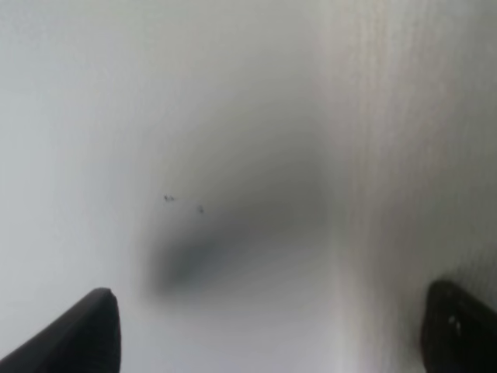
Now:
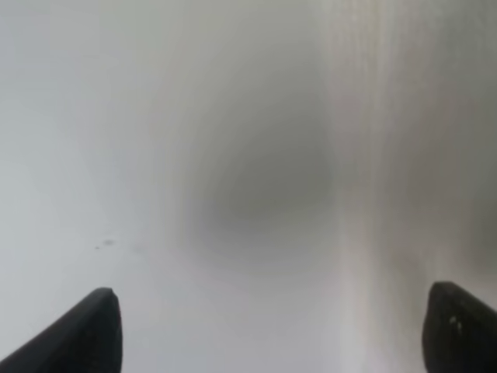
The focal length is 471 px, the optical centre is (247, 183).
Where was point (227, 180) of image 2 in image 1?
[328, 140]
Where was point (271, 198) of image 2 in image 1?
[380, 168]
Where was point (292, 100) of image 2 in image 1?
[431, 45]
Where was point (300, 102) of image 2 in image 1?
[440, 49]
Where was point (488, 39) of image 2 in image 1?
out of view
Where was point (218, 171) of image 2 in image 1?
[319, 128]
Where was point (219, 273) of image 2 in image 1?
[301, 251]
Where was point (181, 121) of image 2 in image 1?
[282, 59]
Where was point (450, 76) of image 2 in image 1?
out of view
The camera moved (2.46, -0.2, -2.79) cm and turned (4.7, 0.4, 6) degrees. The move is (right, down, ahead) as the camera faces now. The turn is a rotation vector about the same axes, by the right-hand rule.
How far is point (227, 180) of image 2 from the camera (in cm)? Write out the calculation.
Same point in image 1: (328, 140)
Lens distortion: small
Without the rotation = (328, 140) rotated by (-4.7, -0.4, -6) degrees = (321, 171)
Disparity in x = 321 - 227 = 94 px
Pixels from centre = 321 - 247 = 74 px
Depth = (focal length * move right - pixels from centre * move ahead) / disparity = (471 * 2.46 - 74 * (-2.79)) / 94 = (1158.66 - (-206.46)) / 94 = 1365.12 / 94 = 14.5 cm
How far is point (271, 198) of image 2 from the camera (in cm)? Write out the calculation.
Same point in image 1: (380, 168)
Lens distortion: small
Without the rotation = (380, 168) rotated by (-4.7, -0.4, -6) degrees = (376, 193)
Disparity in x = 376 - 271 = 105 px
Pixels from centre = 376 - 247 = 129 px
Depth = (focal length * move right - pixels from centre * move ahead) / disparity = (471 * 2.46 - 129 * (-2.79)) / 105 = (1158.66 - (-359.91)) / 105 = 1518.57 / 105 = 14.5 cm
